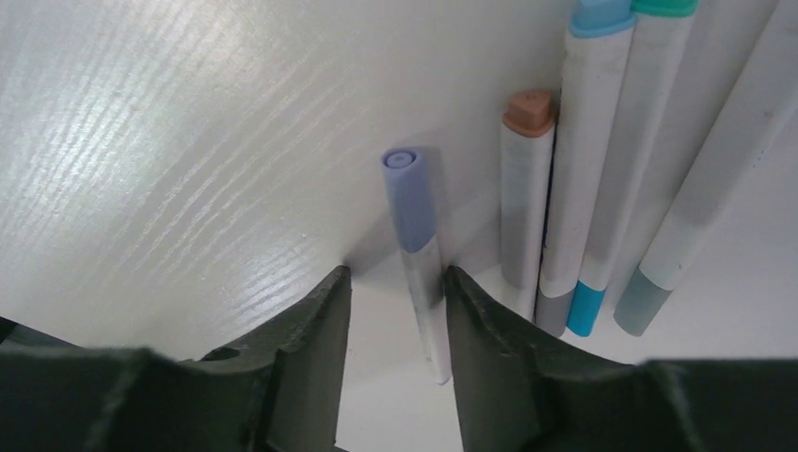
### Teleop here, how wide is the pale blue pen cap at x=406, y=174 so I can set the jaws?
0.013 m.

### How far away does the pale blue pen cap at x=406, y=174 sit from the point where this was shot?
0.112 m.

